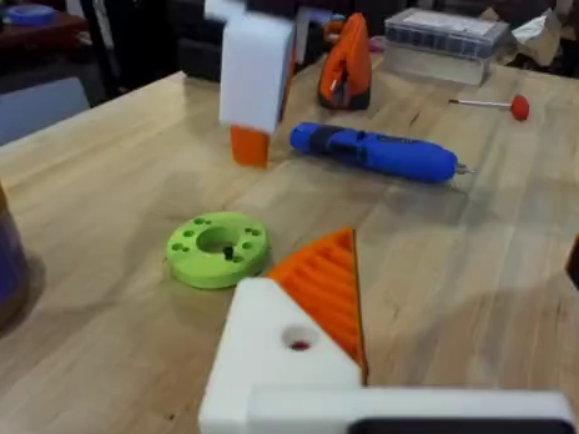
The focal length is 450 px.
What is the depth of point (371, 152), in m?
0.53
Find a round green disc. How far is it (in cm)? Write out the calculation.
Pixel: (232, 250)
Edge pixels: (167, 257), (268, 243)
Span in the image = sqrt((268 - 167)^2 + (257 - 243)^2) = 102 px
Actual span: about 8.5 cm
Distance = focal length * actual span / span in the image = 450 * 8.5 / 102 = 37.5 cm
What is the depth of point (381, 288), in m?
0.40
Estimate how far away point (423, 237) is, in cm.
46.0
